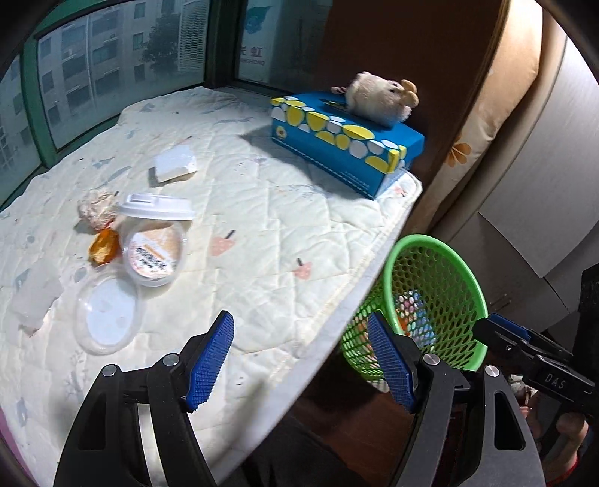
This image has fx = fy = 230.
The spot at pixel (293, 396) sits 6.8 inches from the camera.
The estimated distance from the spot at pixel (145, 379) to the spot at pixel (226, 89) is 32.9 inches.
The camera sees the spot at pixel (162, 165) at a depth of 10.9 inches.
The depth of the spot at pixel (226, 89) exceeds that of the spot at pixel (194, 365) by 21.0 inches.
For the spot at pixel (321, 409) versus the spot at pixel (145, 379), the deeper object is the spot at pixel (321, 409).
The camera sees the spot at pixel (352, 60) at a depth of 12.4 inches.
The distance from the spot at pixel (162, 165) to the spot at pixel (293, 396) is 13.2 inches.
